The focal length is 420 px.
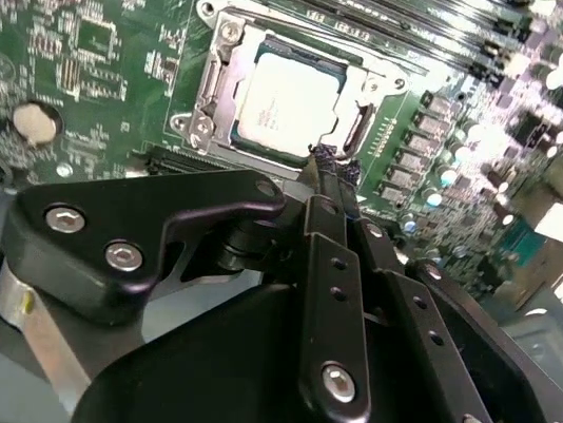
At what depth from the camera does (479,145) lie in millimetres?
213

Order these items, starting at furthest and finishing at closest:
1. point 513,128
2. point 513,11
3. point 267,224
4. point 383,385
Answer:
1. point 513,128
2. point 513,11
3. point 267,224
4. point 383,385

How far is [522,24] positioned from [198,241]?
17.0 centimetres

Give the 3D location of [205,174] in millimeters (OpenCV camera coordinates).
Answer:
(-19, -9, 105)

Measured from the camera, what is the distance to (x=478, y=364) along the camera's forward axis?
0.315ft

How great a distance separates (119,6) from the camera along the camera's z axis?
18.3 cm

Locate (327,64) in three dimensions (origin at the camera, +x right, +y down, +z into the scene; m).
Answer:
(0.021, -0.067, 0.191)

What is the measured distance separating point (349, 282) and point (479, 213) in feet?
0.585

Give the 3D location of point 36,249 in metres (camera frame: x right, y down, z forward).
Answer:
(-0.039, 0.006, 0.067)

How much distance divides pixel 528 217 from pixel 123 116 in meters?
0.213

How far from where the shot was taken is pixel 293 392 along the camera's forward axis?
0.061 m

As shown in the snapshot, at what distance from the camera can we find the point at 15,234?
6.9 cm

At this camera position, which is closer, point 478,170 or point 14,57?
point 14,57

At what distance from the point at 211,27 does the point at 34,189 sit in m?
0.136

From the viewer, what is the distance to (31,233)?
68 mm

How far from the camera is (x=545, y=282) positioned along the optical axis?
22.2 centimetres

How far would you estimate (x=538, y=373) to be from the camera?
9.1 cm

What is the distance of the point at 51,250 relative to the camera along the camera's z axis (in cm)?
6.7

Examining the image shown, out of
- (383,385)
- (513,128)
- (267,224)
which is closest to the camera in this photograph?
(383,385)

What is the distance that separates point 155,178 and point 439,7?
0.152m

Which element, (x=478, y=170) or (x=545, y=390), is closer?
(x=545, y=390)

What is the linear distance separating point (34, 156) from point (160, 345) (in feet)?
0.650
